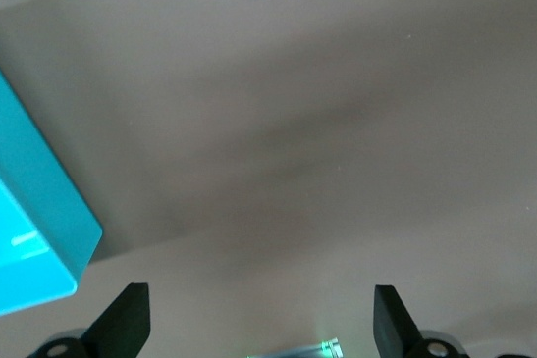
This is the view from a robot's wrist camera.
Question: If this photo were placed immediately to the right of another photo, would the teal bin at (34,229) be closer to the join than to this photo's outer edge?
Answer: Yes.

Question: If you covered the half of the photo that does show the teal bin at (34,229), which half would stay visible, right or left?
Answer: Right.

